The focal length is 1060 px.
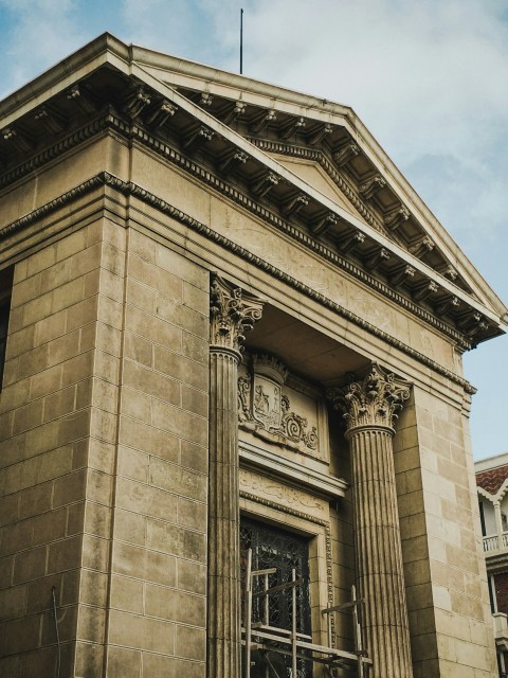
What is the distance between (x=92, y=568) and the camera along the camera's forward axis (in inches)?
571

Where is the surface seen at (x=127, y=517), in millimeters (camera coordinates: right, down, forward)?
(-1822, 2569, 15234)

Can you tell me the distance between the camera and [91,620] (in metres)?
14.2

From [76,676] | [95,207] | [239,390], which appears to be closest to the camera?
[76,676]

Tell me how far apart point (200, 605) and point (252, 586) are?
3.96 m

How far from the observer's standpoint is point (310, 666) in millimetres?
20266

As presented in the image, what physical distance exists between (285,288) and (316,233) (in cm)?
170

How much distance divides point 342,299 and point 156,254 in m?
5.64

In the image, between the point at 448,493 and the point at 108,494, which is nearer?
the point at 108,494

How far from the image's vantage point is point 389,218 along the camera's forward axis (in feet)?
79.3

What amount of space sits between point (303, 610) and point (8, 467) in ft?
24.4

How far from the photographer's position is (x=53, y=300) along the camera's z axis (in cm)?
1719

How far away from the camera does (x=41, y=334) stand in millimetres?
17047

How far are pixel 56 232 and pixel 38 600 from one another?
20.5ft

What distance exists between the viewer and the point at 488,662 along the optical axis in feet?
71.7

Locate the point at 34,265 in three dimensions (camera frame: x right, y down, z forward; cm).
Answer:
(-373, -125, 1797)

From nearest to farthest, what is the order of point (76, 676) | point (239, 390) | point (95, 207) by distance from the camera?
1. point (76, 676)
2. point (95, 207)
3. point (239, 390)

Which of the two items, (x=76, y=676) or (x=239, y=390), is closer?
(x=76, y=676)

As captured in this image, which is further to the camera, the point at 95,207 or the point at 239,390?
the point at 239,390

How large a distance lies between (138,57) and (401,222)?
8.72 m

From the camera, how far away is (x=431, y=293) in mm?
24125

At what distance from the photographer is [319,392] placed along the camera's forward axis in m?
23.3

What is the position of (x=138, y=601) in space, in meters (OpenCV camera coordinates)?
(-1.63, 3.69, 14.90)
